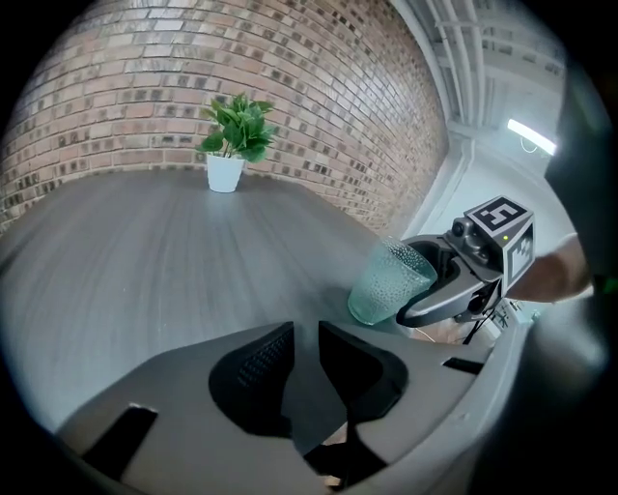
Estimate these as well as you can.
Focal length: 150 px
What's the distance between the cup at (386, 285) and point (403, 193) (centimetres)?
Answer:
209.6 centimetres
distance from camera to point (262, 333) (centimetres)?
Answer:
8.5 centimetres
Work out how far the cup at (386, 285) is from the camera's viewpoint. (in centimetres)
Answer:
13.4 centimetres
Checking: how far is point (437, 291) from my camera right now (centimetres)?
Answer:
10.4 centimetres
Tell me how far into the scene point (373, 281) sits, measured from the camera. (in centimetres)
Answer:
14.9 centimetres
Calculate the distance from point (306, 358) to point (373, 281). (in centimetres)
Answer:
10.2 centimetres
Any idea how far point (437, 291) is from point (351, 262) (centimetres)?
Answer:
18.1 centimetres
